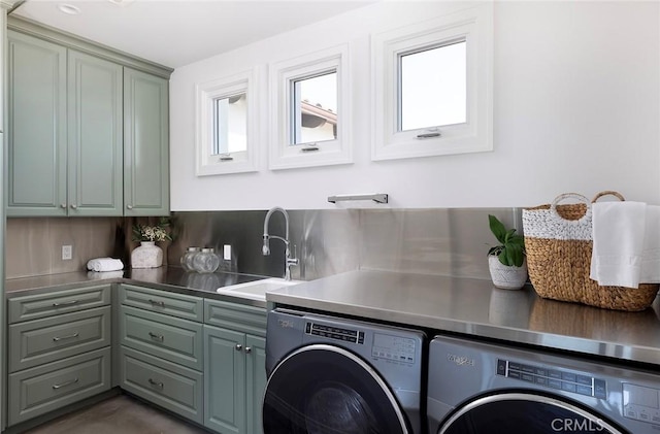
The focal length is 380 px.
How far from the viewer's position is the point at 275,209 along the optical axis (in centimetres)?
250

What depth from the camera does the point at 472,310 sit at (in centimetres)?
132

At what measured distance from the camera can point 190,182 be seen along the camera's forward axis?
306 centimetres

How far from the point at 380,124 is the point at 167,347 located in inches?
73.6

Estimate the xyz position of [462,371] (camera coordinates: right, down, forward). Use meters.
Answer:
(0.40, 0.46, 1.13)

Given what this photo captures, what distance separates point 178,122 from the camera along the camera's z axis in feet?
10.3

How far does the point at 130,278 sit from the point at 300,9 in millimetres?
2060

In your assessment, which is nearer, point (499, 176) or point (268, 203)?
point (499, 176)

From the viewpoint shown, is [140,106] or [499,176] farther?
[140,106]

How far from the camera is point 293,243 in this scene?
252 cm

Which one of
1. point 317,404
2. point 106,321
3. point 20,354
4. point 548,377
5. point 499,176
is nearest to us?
point 548,377

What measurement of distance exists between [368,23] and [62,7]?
5.91 ft

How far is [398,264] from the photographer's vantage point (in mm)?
2143

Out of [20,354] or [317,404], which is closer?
[317,404]

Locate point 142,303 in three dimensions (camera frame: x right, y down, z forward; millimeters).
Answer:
(-1225, 567, 2467)

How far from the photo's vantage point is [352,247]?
7.55 ft

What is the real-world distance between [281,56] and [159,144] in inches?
52.1

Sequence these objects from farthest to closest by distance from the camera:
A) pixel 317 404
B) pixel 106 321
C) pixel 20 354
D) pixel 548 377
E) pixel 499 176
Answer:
pixel 106 321 > pixel 20 354 > pixel 499 176 > pixel 317 404 > pixel 548 377

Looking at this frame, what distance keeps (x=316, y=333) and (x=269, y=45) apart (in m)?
2.04

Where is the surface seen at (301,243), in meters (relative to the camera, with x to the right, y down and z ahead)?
(-0.19, 0.18, 2.49)

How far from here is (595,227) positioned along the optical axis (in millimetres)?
1266

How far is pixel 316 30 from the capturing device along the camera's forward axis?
241 centimetres

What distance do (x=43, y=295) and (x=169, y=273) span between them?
2.48 ft
